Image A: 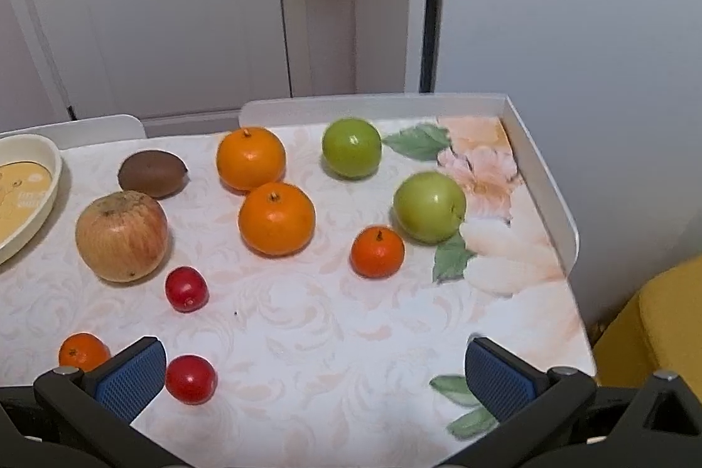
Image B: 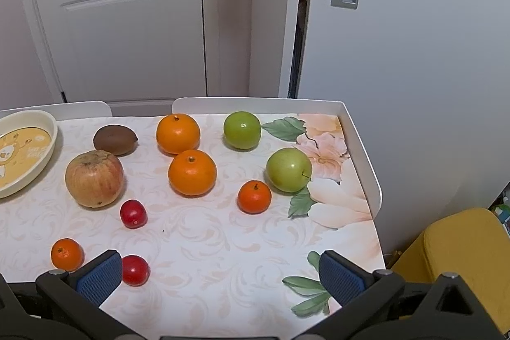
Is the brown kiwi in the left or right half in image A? left
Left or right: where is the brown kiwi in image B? left
